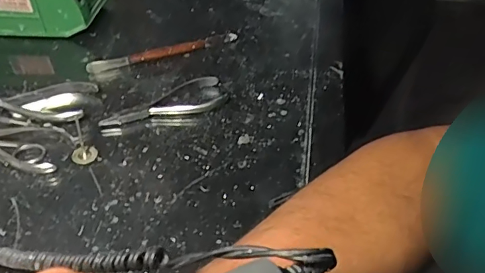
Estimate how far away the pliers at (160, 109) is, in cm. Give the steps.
Edge pixels: (102, 135), (219, 83)
Physical size across the view ≈ 12.7 cm
Size in the image = √((219 − 102)² + (135 − 83)²) = 128 px
Focal length ≈ 470 px
Depth = focal length × physical size / size in the image = 470 × 12.7 / 128 = 46.6 cm
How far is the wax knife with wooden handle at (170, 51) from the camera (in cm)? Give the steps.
Edge pixels: (86, 69), (237, 37)
Physical size across the view ≈ 17.7 cm
Size in the image = √((237 − 86)² + (69 − 37)²) = 154 px
Depth = focal length × physical size / size in the image = 470 × 17.7 / 154 = 54.0 cm
